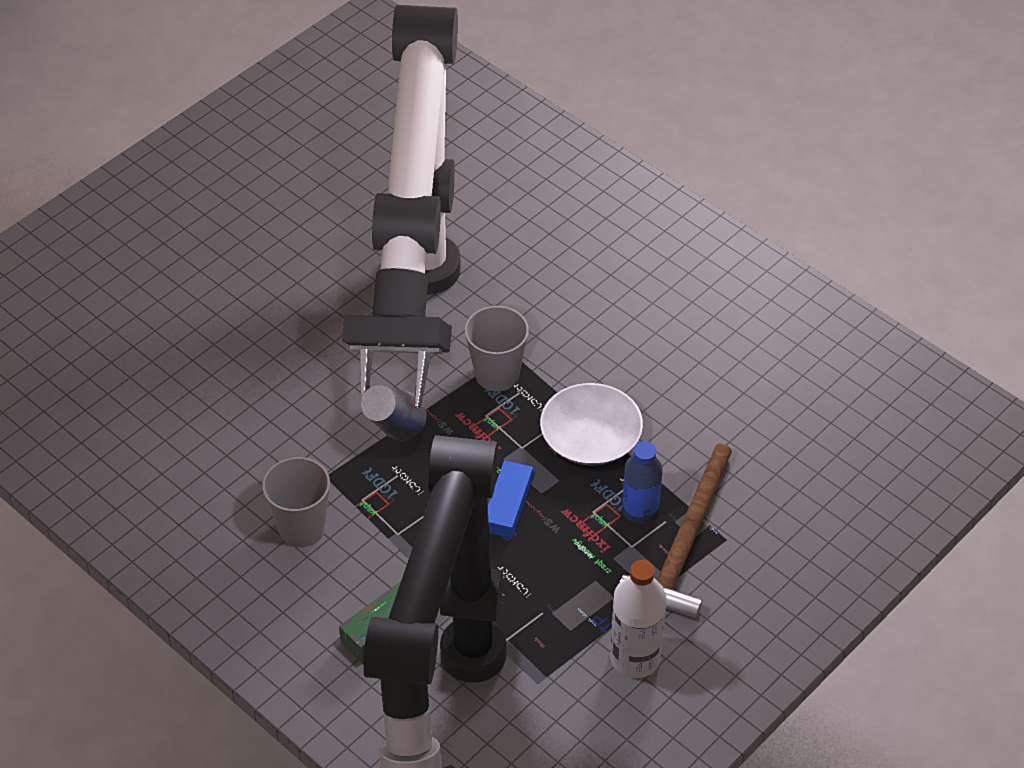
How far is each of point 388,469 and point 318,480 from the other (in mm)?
137

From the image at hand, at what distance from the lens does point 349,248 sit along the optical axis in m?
3.249

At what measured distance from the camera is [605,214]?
3295 mm

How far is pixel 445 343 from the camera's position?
284.2 cm

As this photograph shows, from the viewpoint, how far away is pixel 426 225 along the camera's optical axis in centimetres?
284.0

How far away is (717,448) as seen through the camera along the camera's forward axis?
2971mm

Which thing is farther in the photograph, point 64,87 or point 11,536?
point 64,87

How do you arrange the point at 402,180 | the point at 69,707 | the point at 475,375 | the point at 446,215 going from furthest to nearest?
the point at 69,707 > the point at 446,215 > the point at 475,375 > the point at 402,180

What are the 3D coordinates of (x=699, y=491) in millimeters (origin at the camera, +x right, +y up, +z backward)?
(259, -149, -2922)

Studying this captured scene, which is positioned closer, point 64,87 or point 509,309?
point 509,309

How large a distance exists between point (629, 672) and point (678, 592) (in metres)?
0.136

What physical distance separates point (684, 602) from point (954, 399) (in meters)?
0.553

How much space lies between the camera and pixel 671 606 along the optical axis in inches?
110.61

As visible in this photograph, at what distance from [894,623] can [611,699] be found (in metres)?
1.106

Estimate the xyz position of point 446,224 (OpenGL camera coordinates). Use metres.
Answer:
(-0.102, 0.248, -3.282)

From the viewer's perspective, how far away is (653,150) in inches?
175.45

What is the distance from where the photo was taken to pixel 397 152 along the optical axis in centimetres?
289.0
